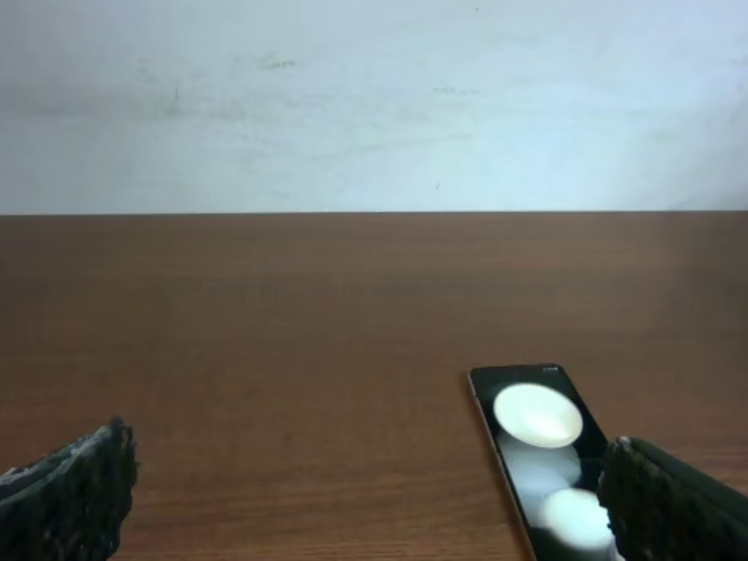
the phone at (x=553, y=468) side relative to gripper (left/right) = right
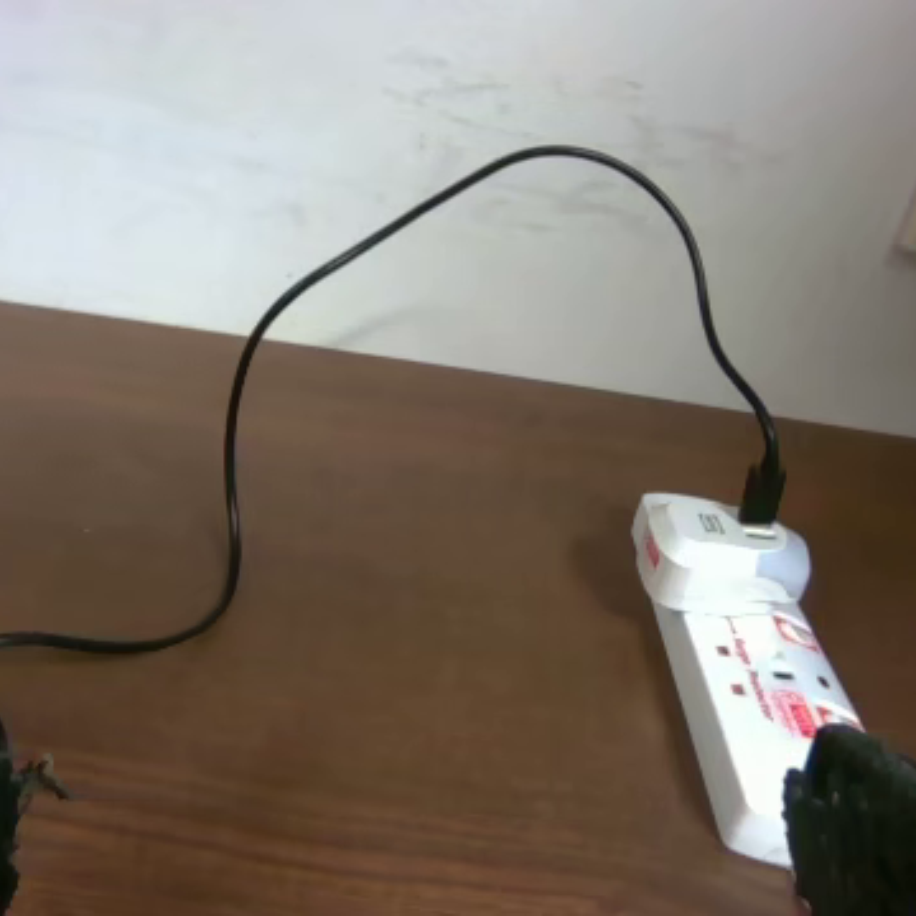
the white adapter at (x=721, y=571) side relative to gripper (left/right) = right
